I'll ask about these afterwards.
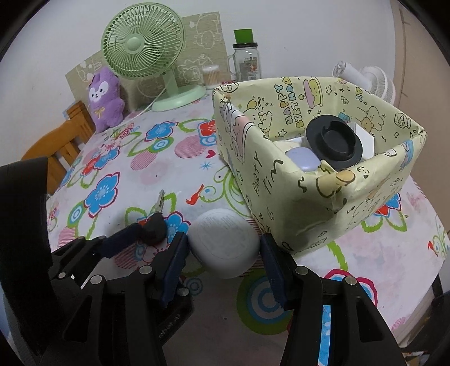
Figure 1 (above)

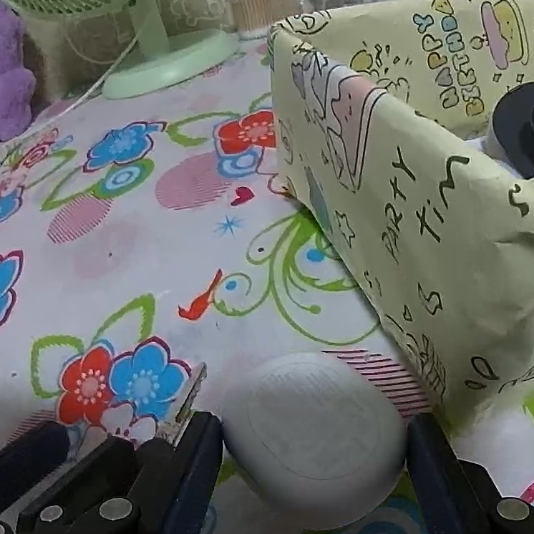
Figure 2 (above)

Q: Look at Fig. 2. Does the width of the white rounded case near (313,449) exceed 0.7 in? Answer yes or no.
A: Yes.
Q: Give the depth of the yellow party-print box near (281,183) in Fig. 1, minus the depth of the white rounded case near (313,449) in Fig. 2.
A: -1.5 in.
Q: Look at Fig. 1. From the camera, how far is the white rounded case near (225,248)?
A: 4.2 in.
